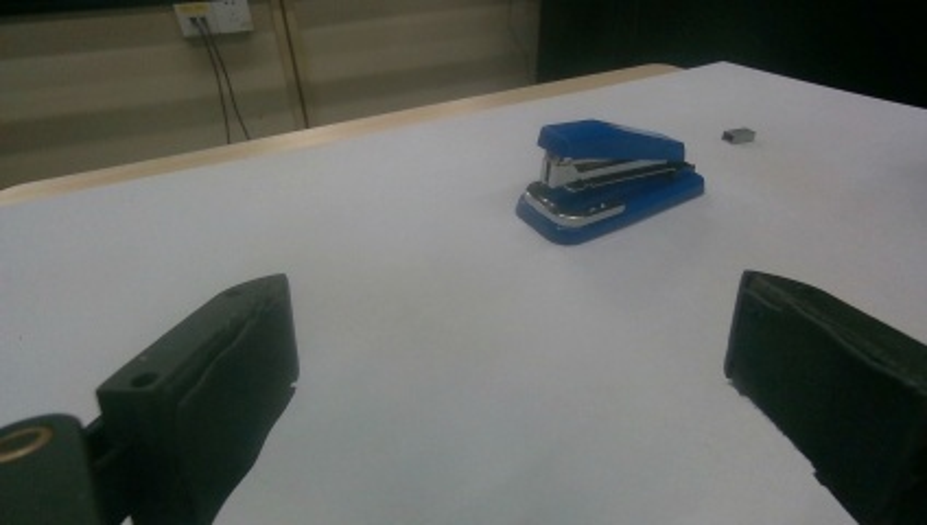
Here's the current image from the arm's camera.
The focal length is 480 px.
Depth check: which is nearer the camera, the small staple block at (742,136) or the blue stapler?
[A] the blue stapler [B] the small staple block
[A]
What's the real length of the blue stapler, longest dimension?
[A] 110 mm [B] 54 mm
[A]
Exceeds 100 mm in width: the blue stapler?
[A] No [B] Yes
[A]
